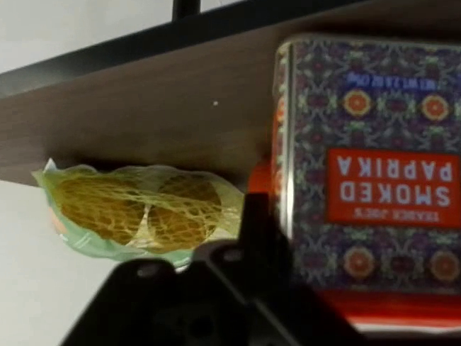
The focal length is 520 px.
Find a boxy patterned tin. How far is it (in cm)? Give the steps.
Position in the image: (383, 169)
Endpoints: (382, 291), (391, 41)
Apparent span = √((391 − 382)² + (291 − 41)²) = 250 px
True span ≈ 6.8 cm
Depth = focal length × true span ÷ apparent span = 520 × 6.8 ÷ 250 = 14.1 cm
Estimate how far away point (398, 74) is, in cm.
14.2
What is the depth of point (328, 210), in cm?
12.9
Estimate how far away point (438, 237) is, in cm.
13.0
